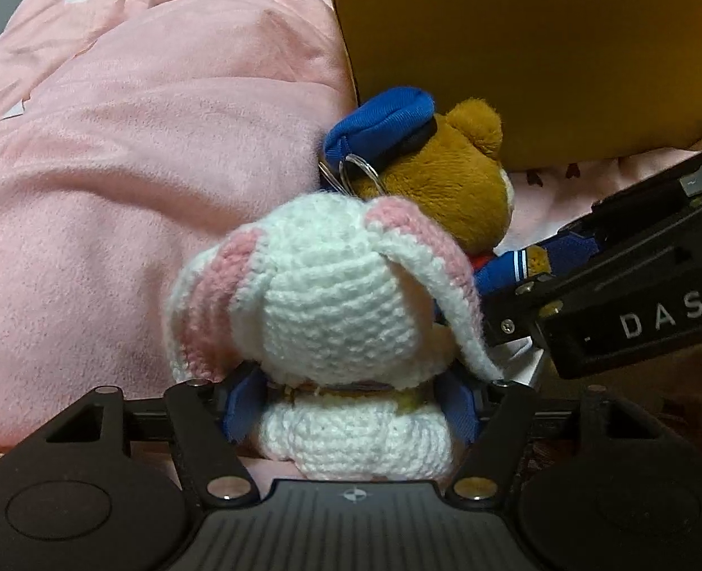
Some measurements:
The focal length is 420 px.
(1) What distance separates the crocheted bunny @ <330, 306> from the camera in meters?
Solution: 0.094
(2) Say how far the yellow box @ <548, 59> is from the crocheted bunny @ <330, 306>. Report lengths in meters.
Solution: 0.147
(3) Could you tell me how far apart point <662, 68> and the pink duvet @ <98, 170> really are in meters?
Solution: 0.245
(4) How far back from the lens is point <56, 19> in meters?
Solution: 0.297
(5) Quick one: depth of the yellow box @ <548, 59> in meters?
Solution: 0.149
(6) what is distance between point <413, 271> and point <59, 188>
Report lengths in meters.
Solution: 0.108
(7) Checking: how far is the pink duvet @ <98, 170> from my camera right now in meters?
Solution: 0.110
